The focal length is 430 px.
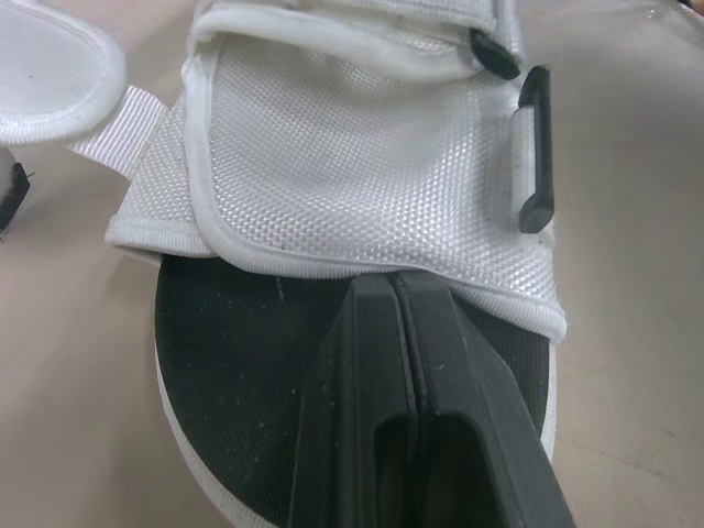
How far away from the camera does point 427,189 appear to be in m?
0.099

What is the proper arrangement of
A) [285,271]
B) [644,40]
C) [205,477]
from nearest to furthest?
[205,477], [285,271], [644,40]

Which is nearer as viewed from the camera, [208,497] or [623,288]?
[208,497]

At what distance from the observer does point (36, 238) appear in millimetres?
140

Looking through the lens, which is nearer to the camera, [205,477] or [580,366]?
[205,477]

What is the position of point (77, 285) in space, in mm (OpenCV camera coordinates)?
(-81, 6, 126)

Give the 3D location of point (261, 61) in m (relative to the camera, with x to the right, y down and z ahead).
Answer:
(-0.023, -0.050, 0.106)

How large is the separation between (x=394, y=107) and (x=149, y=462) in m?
0.096

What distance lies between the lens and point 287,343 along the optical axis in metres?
0.095

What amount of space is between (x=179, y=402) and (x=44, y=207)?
10.9cm

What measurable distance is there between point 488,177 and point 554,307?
0.033m

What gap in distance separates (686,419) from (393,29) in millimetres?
110

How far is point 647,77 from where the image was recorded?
199 millimetres

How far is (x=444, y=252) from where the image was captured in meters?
0.091

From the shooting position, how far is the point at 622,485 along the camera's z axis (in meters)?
0.089

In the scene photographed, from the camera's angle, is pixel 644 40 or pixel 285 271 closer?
pixel 285 271

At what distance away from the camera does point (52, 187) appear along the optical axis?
0.525ft

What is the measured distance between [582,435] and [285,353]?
0.224 ft

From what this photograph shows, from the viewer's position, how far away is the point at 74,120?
0.296 ft

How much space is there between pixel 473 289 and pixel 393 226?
2.2 cm

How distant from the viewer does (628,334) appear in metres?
0.109

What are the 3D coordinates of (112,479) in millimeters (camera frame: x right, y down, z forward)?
(-51, 46, 91)

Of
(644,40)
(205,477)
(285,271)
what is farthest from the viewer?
(644,40)
